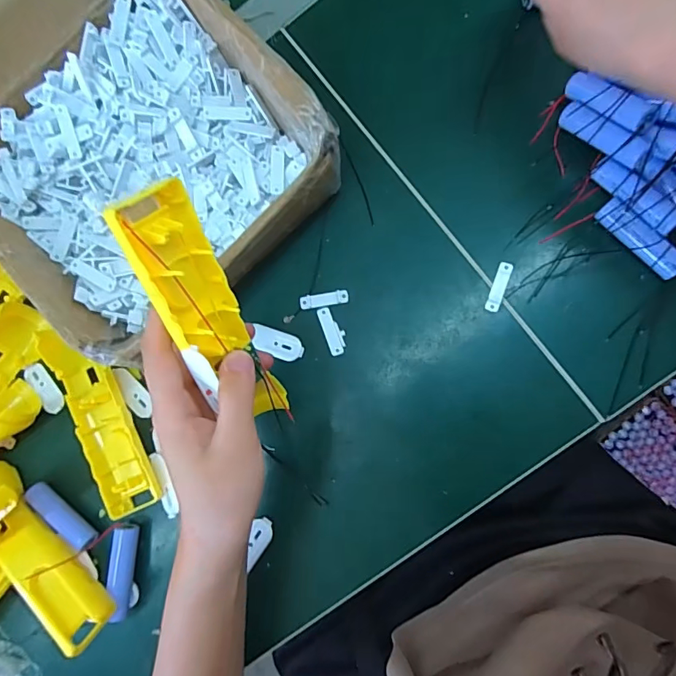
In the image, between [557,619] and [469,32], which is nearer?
[557,619]

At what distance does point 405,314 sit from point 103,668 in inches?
14.22

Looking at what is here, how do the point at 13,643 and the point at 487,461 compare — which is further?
the point at 13,643

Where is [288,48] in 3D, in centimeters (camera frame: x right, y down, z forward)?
(-4.1, -24.1, 38.7)

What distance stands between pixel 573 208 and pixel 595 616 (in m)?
0.28

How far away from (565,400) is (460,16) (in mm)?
304

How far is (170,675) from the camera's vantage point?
269mm

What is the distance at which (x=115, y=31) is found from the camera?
332mm

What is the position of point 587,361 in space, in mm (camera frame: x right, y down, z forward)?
(176, 16, 328)

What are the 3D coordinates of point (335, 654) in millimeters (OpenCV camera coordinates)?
(-3, 297, 435)

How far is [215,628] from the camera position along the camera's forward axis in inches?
10.50

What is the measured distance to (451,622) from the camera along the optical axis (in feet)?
1.29

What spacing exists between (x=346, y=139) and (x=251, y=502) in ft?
0.92

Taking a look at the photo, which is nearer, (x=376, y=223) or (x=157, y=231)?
(x=157, y=231)

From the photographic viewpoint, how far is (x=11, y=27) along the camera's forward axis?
0.45 metres

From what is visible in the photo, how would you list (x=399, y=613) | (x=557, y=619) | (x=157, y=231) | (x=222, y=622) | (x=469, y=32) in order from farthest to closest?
(x=399, y=613) → (x=469, y=32) → (x=557, y=619) → (x=222, y=622) → (x=157, y=231)

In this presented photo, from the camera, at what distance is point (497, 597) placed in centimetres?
39.2

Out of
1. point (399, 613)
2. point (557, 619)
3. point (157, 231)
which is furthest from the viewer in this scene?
point (399, 613)

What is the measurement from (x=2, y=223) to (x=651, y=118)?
0.44 meters

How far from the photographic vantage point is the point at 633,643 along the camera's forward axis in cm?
26.5

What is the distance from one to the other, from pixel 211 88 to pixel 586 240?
29.8 cm

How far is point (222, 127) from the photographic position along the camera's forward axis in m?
0.35

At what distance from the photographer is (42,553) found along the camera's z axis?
354mm
